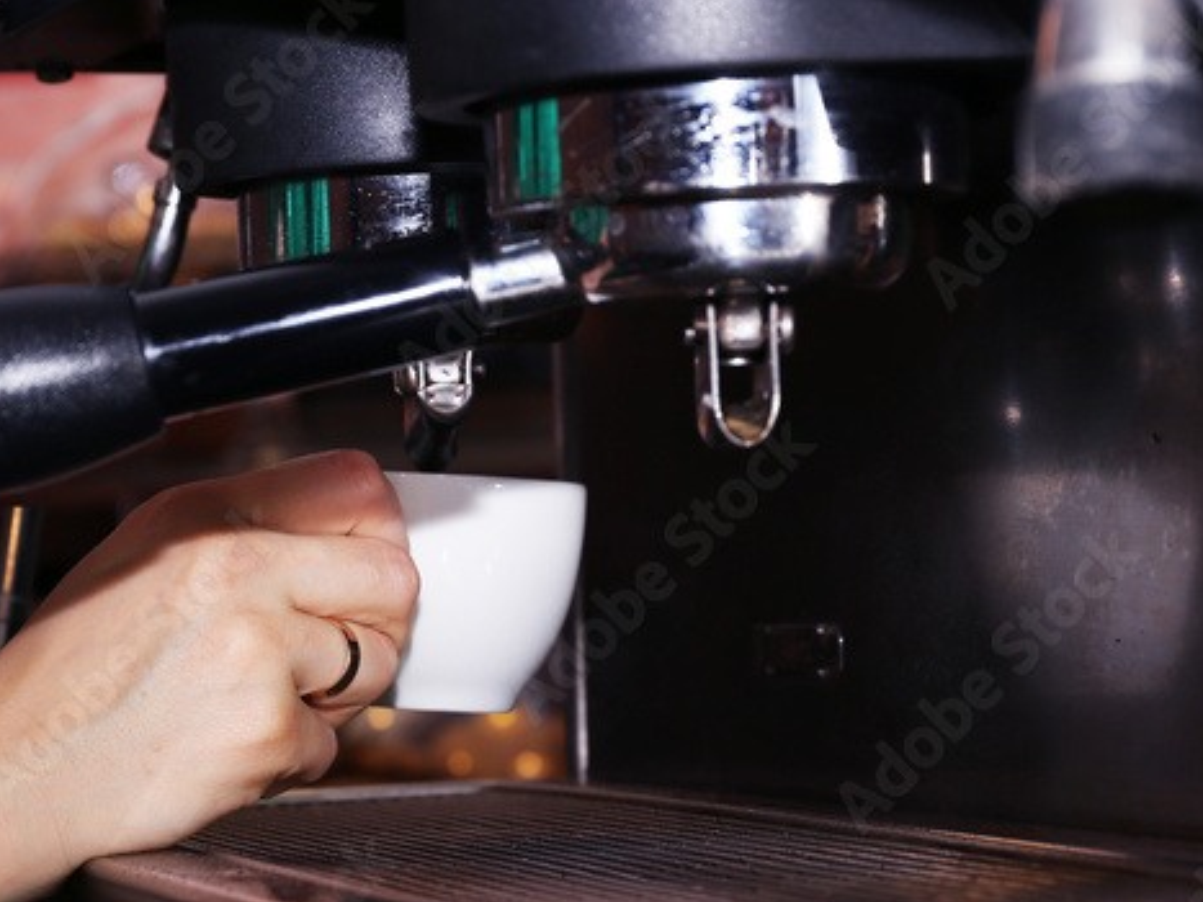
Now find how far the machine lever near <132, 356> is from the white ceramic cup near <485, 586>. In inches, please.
approximately 6.4 inches
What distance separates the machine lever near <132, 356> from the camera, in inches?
approximately 30.3 inches
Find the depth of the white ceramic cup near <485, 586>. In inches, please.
approximately 35.7 inches
